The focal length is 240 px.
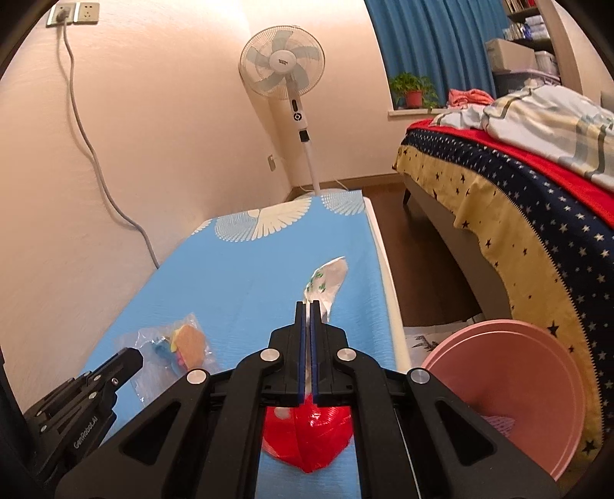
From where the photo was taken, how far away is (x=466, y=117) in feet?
1.744

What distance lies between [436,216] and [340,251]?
0.506m

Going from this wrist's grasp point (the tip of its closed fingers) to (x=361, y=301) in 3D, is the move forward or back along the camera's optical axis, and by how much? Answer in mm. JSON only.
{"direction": "forward", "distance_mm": 136}

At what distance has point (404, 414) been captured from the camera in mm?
59

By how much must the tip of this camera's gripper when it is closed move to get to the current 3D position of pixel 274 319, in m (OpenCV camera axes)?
(-0.041, 0.046, 0.151)

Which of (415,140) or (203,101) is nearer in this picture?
(203,101)

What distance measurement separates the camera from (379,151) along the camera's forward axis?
140.4 cm

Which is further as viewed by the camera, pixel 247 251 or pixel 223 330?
pixel 247 251

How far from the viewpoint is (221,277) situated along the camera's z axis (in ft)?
1.274

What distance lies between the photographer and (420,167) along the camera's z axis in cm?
75.0

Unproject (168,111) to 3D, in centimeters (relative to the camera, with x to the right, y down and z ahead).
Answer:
(-38.4, -39.2, 48.6)

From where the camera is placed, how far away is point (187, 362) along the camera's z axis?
0.589ft

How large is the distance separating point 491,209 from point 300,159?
1.338m

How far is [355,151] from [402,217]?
0.591 meters

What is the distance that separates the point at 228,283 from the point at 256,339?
139 millimetres

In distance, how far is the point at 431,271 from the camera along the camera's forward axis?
769 mm

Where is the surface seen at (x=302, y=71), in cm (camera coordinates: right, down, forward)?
(-1.9, -92.8, 95.1)

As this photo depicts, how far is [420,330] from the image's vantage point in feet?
1.771

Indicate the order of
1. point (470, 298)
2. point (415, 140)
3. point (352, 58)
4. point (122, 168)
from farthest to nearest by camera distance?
1. point (352, 58)
2. point (415, 140)
3. point (470, 298)
4. point (122, 168)

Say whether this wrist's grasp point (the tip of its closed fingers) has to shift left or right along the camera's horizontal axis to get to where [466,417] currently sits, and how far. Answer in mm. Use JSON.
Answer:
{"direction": "right", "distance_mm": 44}

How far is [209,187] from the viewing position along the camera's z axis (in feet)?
2.289

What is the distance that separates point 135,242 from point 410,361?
522 millimetres

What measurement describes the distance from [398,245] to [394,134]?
848 millimetres

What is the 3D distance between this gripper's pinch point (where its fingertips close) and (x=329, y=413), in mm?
90

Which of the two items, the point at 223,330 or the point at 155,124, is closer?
the point at 223,330

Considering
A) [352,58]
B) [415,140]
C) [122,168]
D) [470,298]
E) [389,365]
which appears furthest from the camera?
[352,58]

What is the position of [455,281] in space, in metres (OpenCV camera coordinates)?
(0.505, 0.098, 0.685)
